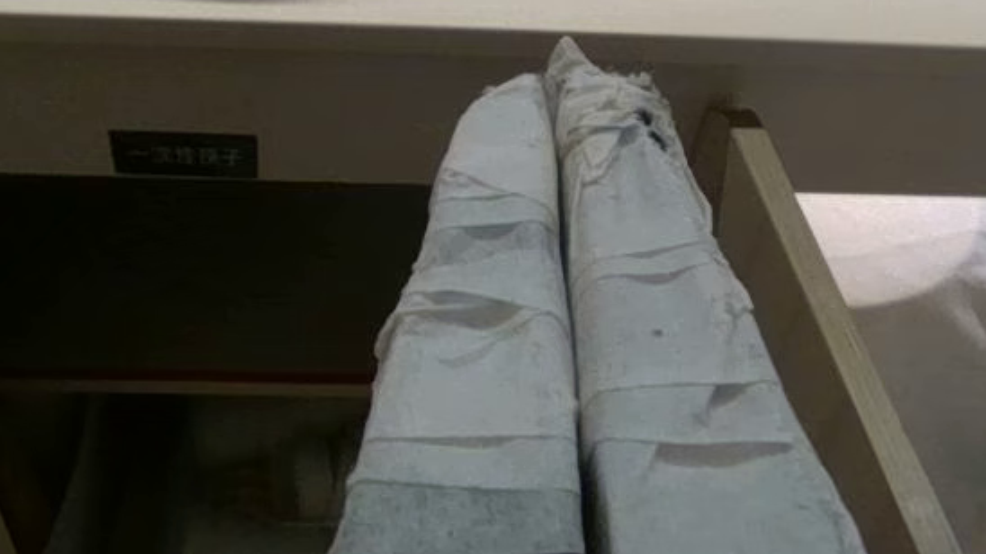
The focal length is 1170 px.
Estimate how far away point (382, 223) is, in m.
1.00
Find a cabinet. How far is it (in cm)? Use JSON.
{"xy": [150, 306], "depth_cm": 92.0}
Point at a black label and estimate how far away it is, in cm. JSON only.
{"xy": [184, 151], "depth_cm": 55.4}
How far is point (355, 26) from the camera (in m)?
0.49
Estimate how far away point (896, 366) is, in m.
0.81
